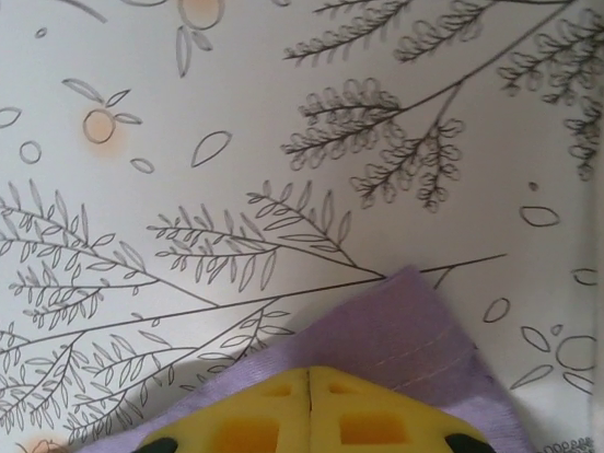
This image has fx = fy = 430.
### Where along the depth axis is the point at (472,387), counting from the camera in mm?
90

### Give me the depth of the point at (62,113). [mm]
103

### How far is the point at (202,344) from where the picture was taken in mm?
107

